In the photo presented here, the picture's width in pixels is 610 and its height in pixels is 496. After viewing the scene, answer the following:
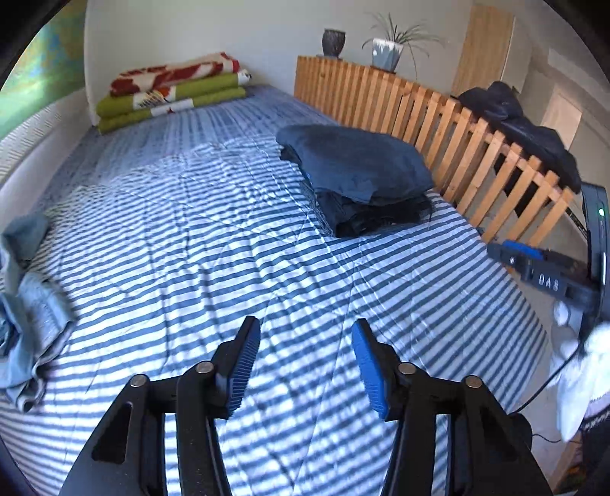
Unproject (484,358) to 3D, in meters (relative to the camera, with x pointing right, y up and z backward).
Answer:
(0.305, -0.174, -0.284)

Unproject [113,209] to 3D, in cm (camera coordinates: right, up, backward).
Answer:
(-45.9, 11.2, -39.8)

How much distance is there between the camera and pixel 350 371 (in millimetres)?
276

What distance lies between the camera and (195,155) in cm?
57.1

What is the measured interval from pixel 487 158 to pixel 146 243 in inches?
31.52

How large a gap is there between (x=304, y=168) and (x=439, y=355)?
0.379m

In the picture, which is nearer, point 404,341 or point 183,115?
point 404,341

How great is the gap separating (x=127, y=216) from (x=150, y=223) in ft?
0.266

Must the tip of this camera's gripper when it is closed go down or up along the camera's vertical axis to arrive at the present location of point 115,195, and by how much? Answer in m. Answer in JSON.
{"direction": "up", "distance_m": 0.193}

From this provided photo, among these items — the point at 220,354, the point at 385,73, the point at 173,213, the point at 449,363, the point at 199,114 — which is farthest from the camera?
the point at 199,114

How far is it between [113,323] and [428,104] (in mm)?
912

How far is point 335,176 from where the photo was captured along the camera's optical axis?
35.8cm

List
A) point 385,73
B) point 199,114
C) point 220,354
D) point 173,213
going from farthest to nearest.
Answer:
point 199,114 → point 385,73 → point 173,213 → point 220,354

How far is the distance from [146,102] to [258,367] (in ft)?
4.604

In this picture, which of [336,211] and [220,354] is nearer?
[220,354]

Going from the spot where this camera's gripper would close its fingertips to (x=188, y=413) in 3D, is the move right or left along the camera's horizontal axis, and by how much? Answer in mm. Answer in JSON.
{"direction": "left", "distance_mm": 38}

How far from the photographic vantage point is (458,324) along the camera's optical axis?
327mm

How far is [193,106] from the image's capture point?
3.183 ft

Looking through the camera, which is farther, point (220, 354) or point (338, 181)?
point (338, 181)

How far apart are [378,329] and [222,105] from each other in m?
1.237

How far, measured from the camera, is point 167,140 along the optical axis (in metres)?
0.657

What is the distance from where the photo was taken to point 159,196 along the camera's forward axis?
434mm

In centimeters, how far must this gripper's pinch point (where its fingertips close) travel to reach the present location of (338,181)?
27.9

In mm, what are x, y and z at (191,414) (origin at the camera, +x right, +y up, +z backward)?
(-37, -50, -55)

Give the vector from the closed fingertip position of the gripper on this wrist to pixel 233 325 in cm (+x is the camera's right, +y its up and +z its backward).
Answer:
(-10.0, -5.8, -16.5)

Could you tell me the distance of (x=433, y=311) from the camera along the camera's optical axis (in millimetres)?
338

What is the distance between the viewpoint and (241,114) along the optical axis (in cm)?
86.0
